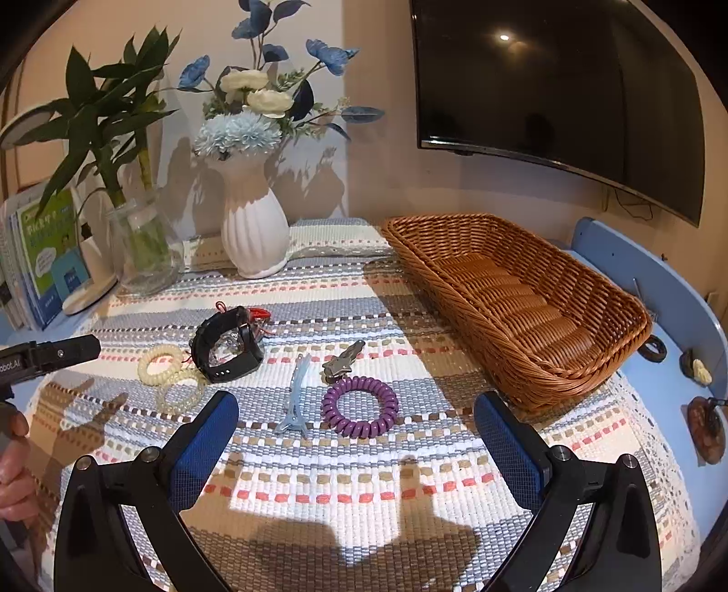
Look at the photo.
What distance is the silver clip @ (x=343, y=359) from the camera at?

8.9 inches, roughly.

Checking: how far is the striped woven cloth @ (x=364, y=492) from my camera right now?

The camera is 5.6 inches from the striped woven cloth @ (x=364, y=492).

Camera-to-wicker basket @ (x=591, y=346) range?

It's about 7.9 inches away.

Could you check which is nearer to the camera, the black watch @ (x=228, y=348) or the pale blue hair clip @ (x=293, y=400)?

The nearer one is the pale blue hair clip.

The striped woven cloth @ (x=364, y=492) from the black watch @ (x=228, y=348), distance?

Looks like 7.3 inches.

